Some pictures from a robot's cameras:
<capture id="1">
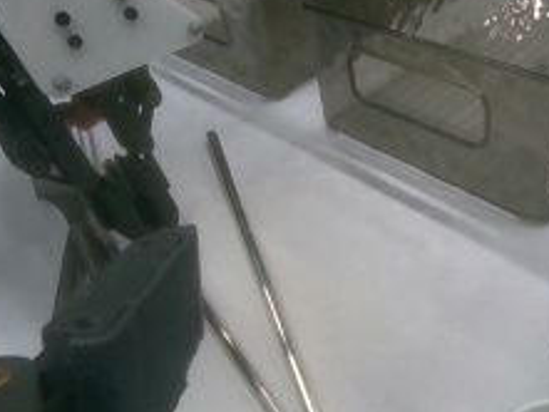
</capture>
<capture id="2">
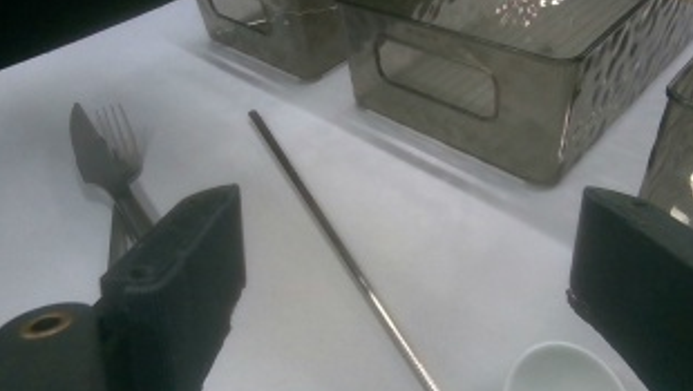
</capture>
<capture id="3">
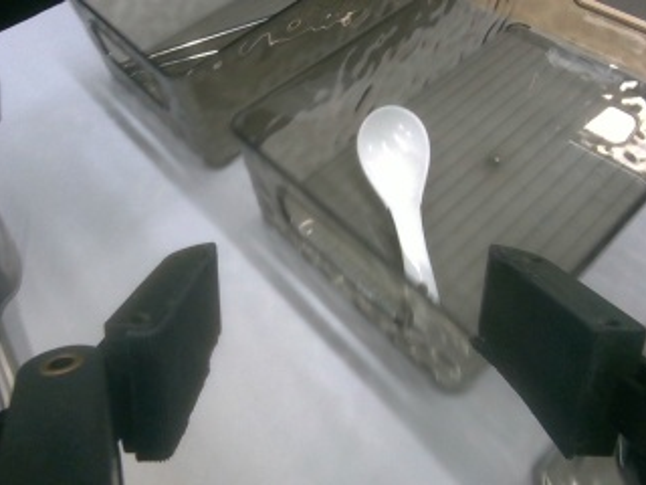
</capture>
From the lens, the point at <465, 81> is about 31 cm away.
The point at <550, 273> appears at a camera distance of 9 cm.
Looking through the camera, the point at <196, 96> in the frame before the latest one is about 38 cm away.
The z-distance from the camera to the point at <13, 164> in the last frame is 30 cm.
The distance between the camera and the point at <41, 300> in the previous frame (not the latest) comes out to 25 cm.
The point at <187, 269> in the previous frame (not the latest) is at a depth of 7 cm.
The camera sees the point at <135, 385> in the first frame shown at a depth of 7 cm.
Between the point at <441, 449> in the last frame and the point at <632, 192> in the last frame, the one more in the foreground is the point at <441, 449> in the last frame.
